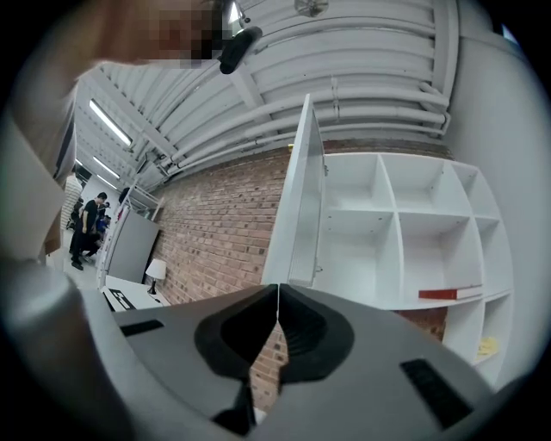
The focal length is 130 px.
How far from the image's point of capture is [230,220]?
1.067 m

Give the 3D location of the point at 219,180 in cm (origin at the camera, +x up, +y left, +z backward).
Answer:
(48.4, 71.3, -144.8)

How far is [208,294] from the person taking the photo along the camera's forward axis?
0.830 metres

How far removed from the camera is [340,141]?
3.413 ft

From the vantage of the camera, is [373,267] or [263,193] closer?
[373,267]

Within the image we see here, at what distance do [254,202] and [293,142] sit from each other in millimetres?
794

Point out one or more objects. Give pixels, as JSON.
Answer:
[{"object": "door", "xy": [301, 207]}, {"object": "red book", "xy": [449, 293]}]

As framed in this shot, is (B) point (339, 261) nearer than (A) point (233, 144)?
Yes

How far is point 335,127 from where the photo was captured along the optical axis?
937 mm

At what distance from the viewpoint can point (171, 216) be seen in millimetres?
1583

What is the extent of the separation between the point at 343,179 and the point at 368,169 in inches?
5.78

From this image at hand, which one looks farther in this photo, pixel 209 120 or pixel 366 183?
pixel 209 120

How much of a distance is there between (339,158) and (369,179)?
0.223 metres

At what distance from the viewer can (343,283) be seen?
1.742 ft

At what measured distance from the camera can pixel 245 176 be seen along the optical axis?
127.4 centimetres

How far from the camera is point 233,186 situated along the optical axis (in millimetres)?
1268

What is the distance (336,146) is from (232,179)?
1.085 meters

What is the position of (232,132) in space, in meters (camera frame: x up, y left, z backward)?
(1.160, 0.597, -1.462)
